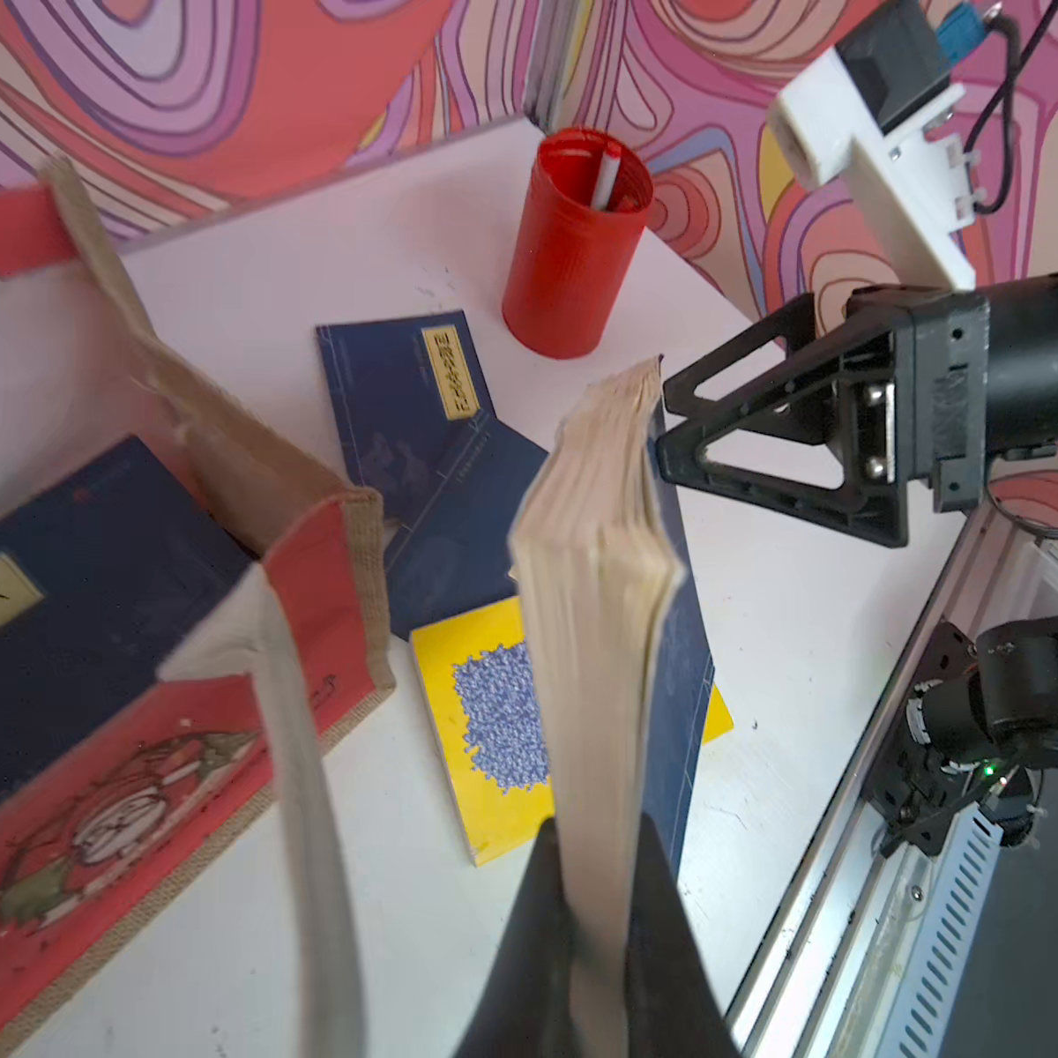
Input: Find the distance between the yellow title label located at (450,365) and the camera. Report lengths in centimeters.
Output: about 54 cm
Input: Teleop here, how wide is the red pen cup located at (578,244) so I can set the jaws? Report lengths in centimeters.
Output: about 10 cm
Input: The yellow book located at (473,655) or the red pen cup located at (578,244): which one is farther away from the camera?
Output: the red pen cup
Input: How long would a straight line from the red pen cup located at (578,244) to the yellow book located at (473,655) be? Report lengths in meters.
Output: about 0.32 m
